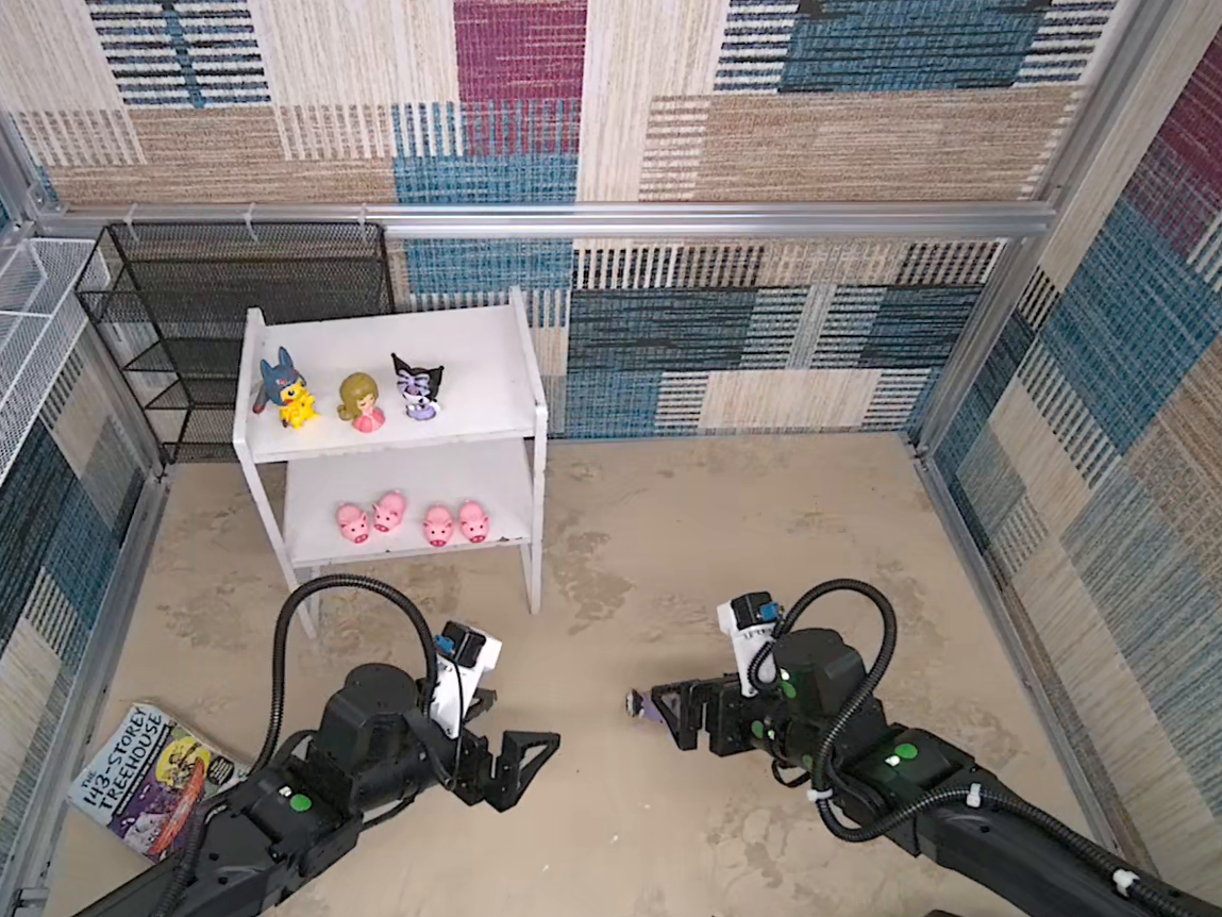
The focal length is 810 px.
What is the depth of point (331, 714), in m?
0.60
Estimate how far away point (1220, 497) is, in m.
0.75
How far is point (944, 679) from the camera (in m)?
1.00
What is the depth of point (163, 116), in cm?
87.4
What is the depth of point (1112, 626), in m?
0.90
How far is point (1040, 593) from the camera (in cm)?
102.7
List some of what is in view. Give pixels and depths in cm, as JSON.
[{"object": "yellow blue pokemon toy", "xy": [283, 387], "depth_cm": 75.0}, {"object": "black purple bat toy", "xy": [418, 386], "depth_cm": 74.6}, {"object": "olive green figure toy", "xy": [357, 390], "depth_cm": 75.2}, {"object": "black wire mesh rack", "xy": [174, 301], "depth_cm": 106.4}]
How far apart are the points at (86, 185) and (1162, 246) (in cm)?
116.0
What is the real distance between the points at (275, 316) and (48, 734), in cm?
58.0
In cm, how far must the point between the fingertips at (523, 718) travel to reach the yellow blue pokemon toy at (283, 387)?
38.7
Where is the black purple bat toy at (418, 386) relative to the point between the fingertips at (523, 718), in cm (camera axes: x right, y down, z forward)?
-9.8, -31.5, -3.3
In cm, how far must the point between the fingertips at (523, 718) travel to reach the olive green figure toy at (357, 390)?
34.9
